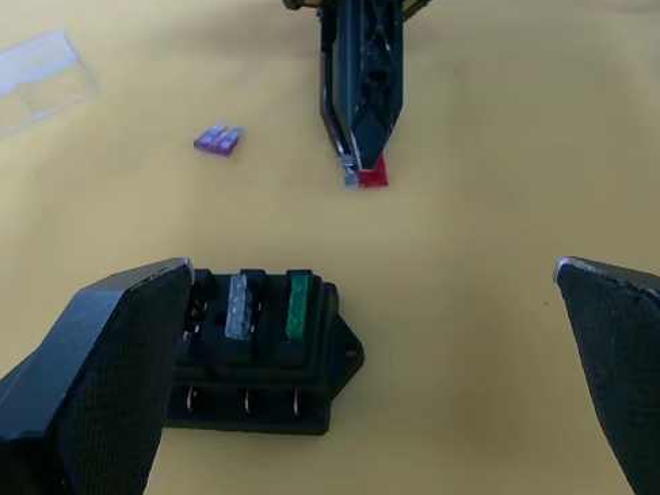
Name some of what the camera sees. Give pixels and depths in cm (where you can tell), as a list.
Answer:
- clear cover (22, 86)
- mauve fuse (220, 143): 24.4 cm
- grey fuse (241, 307): 16.0 cm
- green fuse (298, 304): 16.0 cm

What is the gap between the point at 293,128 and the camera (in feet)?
0.824

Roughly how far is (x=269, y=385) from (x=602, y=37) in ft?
0.776

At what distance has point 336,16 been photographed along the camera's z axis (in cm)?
21.8

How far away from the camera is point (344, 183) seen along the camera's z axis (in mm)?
228

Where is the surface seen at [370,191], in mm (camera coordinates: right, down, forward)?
(17, -24, 223)

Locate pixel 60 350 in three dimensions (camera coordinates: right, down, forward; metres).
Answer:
(-0.033, 0.013, 0.065)

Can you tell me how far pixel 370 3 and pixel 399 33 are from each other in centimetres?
1.6

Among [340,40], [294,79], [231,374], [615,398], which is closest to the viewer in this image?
[615,398]

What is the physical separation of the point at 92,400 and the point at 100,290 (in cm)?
1.7

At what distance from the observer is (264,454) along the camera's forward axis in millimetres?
168

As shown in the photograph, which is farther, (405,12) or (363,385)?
(405,12)

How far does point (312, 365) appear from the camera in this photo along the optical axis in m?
0.155

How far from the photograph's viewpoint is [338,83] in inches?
8.28

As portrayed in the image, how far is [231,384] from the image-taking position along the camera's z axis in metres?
0.159

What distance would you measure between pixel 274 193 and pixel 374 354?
8.6 centimetres

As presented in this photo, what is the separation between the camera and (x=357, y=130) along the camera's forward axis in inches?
8.16

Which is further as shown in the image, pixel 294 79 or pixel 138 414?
pixel 294 79
